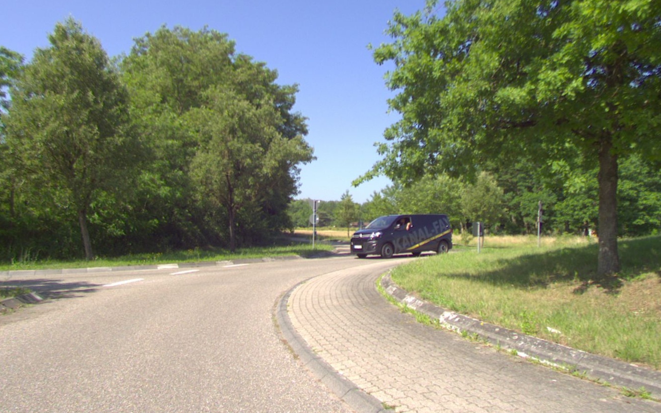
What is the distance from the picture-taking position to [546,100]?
7.10 metres

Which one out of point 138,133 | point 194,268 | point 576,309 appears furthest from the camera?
point 138,133

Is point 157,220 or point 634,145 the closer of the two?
point 634,145

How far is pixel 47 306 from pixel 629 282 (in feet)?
33.0

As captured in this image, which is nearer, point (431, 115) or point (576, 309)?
point (576, 309)

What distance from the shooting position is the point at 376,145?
9.79 m

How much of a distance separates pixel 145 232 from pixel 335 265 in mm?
10739

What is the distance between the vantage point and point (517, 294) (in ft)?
27.3

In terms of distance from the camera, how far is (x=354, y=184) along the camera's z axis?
33.5 feet

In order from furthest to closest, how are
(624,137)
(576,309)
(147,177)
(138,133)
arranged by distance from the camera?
(147,177) → (138,133) → (624,137) → (576,309)

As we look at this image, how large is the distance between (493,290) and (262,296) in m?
4.50

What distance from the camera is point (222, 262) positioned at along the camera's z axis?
62.5ft

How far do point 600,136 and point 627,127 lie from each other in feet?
2.78

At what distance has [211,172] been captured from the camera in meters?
20.4

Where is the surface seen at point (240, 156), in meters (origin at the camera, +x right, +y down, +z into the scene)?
(-4.09, -2.19, 22.30)

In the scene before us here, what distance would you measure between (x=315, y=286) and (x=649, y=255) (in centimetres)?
648

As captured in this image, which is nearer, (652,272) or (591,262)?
(652,272)

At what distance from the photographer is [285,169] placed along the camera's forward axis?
21899mm

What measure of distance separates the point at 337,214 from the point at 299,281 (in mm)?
49258

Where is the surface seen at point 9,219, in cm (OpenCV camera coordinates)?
(-1462, 55, 2148)

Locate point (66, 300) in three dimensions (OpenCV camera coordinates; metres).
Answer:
(-5.35, 1.84, 9.61)

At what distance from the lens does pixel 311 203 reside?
28267 millimetres

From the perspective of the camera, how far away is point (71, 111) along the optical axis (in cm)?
1655
